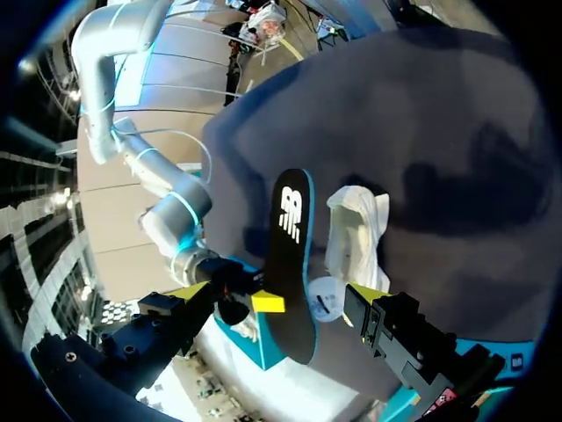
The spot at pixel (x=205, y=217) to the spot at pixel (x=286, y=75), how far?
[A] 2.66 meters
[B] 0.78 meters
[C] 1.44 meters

[B] 0.78 meters

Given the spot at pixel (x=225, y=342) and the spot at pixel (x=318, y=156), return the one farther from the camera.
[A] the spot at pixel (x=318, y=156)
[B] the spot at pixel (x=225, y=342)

[B] the spot at pixel (x=225, y=342)

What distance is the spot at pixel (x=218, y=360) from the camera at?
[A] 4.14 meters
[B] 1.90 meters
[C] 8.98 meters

[A] 4.14 meters

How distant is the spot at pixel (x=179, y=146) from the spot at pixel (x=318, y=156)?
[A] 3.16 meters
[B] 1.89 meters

[B] 1.89 meters

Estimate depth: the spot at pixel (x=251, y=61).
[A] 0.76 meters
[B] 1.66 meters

[B] 1.66 meters

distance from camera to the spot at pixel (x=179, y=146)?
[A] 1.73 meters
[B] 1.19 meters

[A] 1.73 meters

